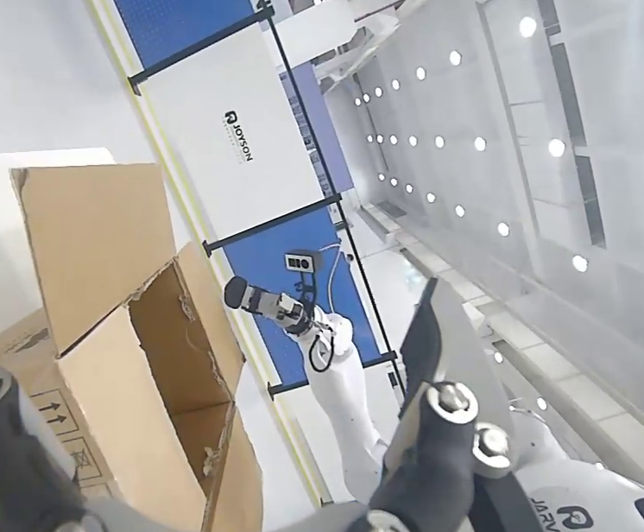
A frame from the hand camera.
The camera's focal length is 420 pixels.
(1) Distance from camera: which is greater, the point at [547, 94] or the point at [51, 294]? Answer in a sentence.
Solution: I'd go with the point at [547, 94].
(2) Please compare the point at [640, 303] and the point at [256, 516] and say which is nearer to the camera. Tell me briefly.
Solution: The point at [256, 516], I think.
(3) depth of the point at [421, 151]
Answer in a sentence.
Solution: The camera is 809 cm from the point at [421, 151].
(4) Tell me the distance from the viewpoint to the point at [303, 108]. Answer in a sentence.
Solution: It's 299 cm away.
